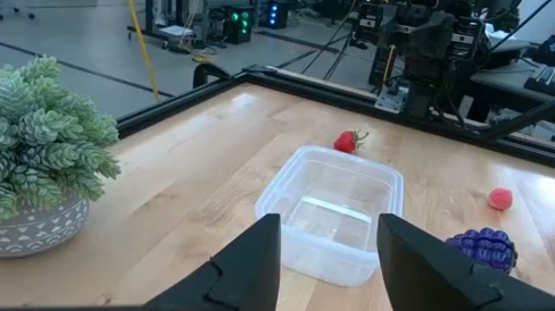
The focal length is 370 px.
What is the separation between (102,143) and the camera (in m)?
0.298

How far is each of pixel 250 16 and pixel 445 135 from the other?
375.8 centimetres

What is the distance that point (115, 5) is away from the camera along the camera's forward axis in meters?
5.338

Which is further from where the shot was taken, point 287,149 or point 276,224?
point 287,149

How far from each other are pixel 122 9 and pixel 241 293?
5.842 metres

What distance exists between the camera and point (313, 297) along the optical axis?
0.964ft

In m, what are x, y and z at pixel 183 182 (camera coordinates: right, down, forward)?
(-0.104, 0.030, 0.419)

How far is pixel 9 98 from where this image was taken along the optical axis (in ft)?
0.774

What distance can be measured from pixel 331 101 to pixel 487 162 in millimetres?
311

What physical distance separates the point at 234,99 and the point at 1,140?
0.475 meters

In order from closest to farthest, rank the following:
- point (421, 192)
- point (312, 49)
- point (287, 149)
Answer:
point (421, 192), point (287, 149), point (312, 49)

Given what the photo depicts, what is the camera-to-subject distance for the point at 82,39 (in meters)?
3.692

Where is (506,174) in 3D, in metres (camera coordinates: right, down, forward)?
(0.372, 0.030, 0.572)

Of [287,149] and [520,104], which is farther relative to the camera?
[520,104]

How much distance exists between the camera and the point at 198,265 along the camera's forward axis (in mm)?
310

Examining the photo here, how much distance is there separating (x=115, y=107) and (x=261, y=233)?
2623 mm

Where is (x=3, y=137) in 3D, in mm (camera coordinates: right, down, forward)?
(-166, -11, 233)

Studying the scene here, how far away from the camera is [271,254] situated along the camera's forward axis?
8.4 cm

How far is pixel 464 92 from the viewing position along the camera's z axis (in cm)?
101.1

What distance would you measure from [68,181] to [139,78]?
2915 mm

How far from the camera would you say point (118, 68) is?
3096mm

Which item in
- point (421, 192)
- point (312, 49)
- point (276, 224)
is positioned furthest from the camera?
point (312, 49)

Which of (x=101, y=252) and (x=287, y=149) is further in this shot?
(x=287, y=149)
